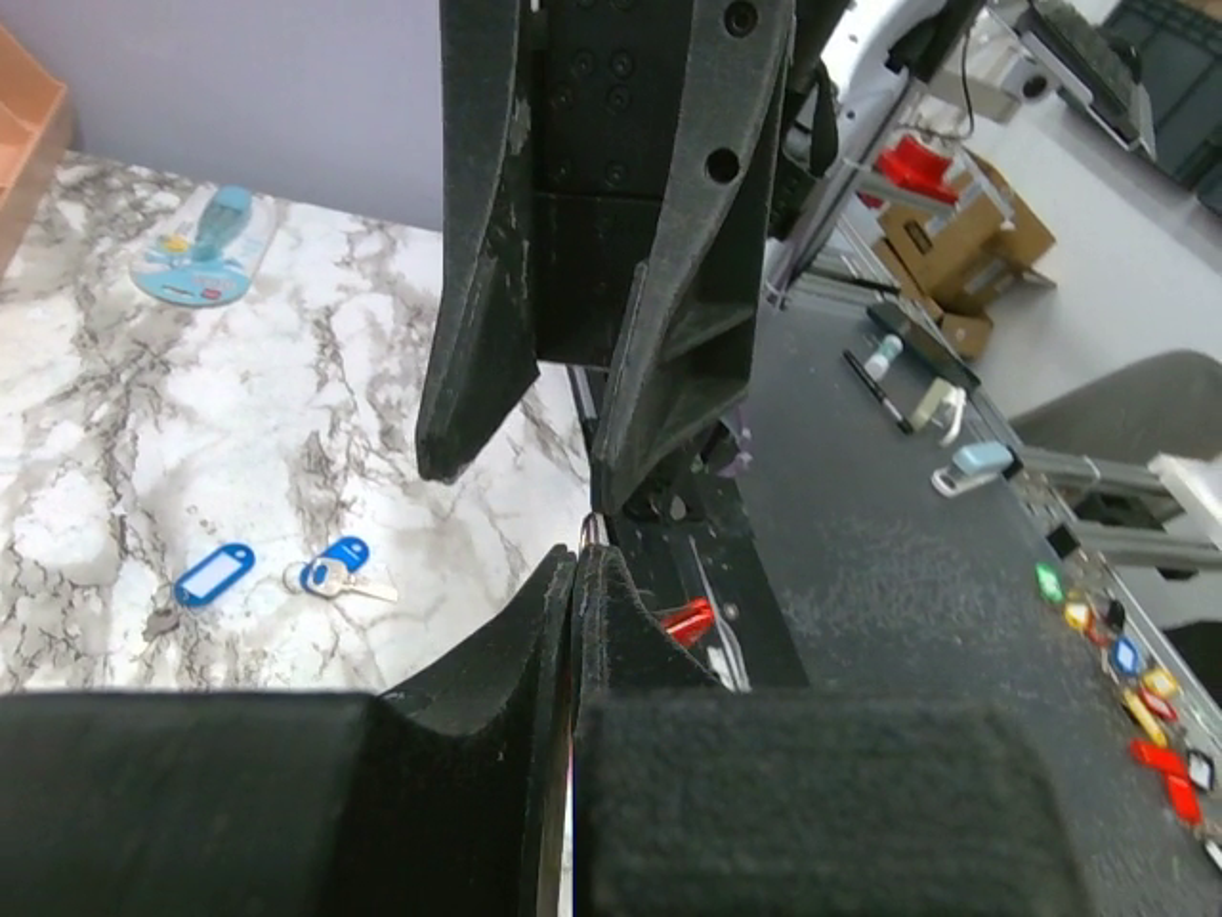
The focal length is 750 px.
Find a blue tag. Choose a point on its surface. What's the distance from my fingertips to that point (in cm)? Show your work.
Where the fingertips would meet: pixel (581, 562), depth ≈ 14.9 cm
Blue tag: pixel (231, 562), depth ≈ 43.0 cm
Forward = object depth - fingertip depth = 43.0 - 14.9 = 28.1 cm
Right of the fingertips ≈ -21.6 cm
Down from the fingertips ≈ 3.6 cm
Straight-line distance = √(forward² + right² + down²) = √(28.1² + (-21.6)² + 3.6²) = 35.6 cm
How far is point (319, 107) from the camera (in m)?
0.671
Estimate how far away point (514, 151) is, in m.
0.179
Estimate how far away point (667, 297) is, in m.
0.162
